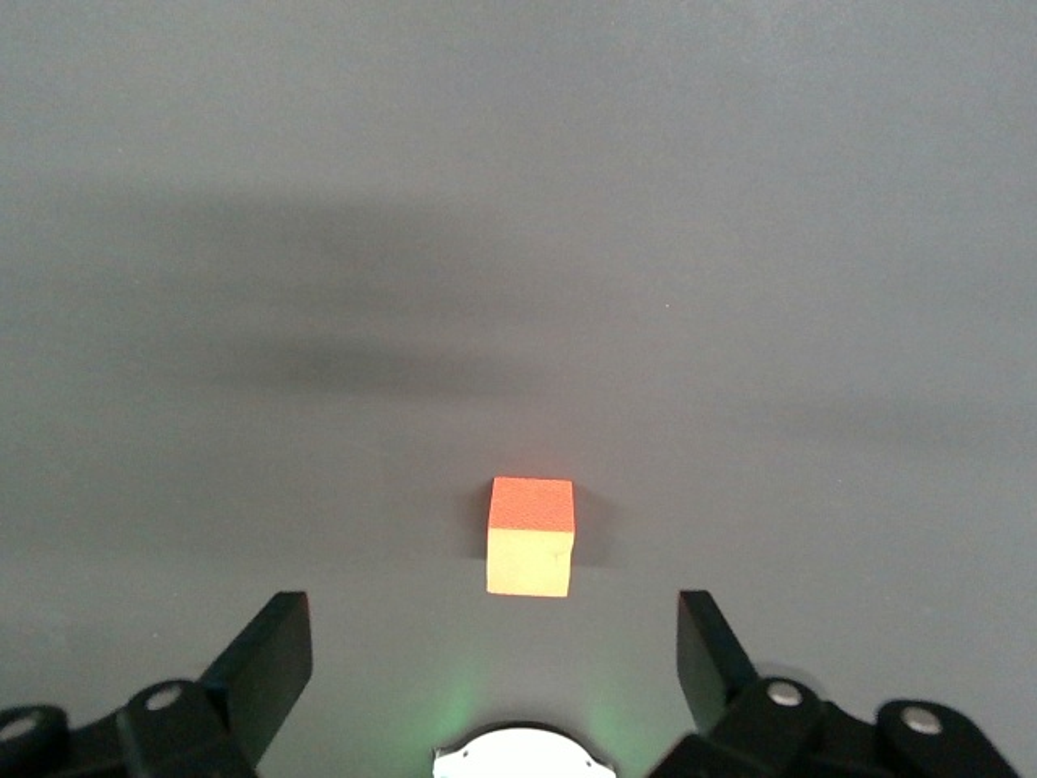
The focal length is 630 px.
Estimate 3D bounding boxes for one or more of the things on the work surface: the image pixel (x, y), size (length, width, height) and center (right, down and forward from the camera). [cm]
1. orange and yellow cube: [532, 521]; [6.5, 6.0, 5.9]; [0.9, 10.7, 47.0] cm

